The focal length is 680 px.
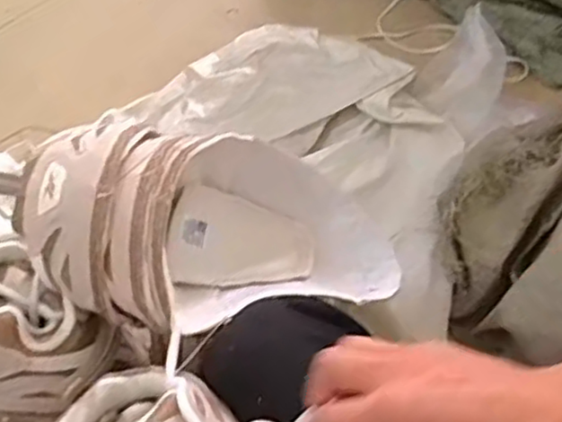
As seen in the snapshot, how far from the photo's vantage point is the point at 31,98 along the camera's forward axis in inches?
43.88

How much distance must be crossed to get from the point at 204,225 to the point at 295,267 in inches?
3.33

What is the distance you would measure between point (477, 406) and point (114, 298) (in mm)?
266

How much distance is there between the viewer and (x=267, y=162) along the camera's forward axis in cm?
56.6

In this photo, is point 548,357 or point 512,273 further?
point 512,273

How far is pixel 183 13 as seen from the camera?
120.7 cm

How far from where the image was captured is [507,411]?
312mm

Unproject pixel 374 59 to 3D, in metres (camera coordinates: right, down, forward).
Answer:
(0.140, -0.227, 1.021)

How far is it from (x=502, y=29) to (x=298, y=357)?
844mm

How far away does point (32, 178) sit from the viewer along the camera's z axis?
0.488 m

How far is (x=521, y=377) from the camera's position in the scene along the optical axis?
1.063 ft

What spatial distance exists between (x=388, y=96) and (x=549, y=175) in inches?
10.02

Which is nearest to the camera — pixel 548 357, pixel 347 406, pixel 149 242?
pixel 347 406

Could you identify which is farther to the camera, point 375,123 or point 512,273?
point 375,123

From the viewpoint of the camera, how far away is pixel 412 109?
94.8 cm

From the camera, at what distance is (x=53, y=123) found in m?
1.101

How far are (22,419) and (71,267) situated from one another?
125 mm

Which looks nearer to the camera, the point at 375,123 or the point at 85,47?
the point at 375,123

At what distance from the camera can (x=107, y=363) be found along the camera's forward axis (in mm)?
521

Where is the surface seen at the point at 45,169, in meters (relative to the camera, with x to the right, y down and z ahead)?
(-0.172, -0.031, 0.490)

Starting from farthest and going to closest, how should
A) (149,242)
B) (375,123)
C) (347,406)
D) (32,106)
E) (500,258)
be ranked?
(32,106) > (375,123) > (500,258) > (149,242) > (347,406)

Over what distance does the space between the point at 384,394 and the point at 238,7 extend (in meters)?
0.997

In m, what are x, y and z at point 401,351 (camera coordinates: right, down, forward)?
(0.061, 0.071, 0.346)
